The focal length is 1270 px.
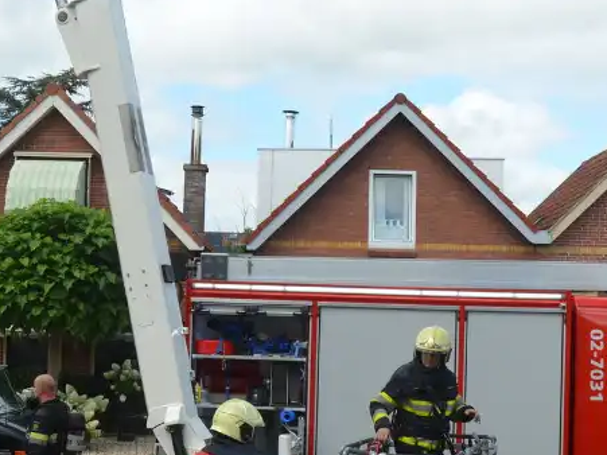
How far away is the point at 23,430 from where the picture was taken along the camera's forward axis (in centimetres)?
1379

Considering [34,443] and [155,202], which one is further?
[34,443]

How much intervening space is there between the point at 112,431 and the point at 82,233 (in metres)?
4.02

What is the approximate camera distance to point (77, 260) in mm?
20084

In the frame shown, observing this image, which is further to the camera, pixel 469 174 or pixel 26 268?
pixel 469 174

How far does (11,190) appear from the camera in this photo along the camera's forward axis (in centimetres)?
2291

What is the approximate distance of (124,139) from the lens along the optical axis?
9.25 meters

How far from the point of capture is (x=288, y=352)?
10.9 metres

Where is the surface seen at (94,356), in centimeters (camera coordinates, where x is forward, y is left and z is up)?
(2262, 374, -230)

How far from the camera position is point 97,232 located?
20.3 metres

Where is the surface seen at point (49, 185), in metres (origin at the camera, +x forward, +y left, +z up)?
(23.07, 4.66, 0.78)

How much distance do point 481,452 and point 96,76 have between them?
13.0 ft

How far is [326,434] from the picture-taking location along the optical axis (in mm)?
10422

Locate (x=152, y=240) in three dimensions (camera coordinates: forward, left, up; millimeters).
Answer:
(9149, 1093, -93)

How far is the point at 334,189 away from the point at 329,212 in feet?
1.48

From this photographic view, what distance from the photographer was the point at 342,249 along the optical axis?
24118 mm

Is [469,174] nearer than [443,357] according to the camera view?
No

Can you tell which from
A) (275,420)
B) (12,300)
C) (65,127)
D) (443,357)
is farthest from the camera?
(65,127)

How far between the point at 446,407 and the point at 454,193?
1556 cm

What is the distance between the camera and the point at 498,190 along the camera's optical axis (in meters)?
24.3

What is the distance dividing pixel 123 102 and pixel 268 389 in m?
3.07

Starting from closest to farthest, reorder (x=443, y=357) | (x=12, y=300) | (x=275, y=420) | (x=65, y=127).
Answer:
1. (x=443, y=357)
2. (x=275, y=420)
3. (x=12, y=300)
4. (x=65, y=127)

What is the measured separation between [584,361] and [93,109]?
446 centimetres
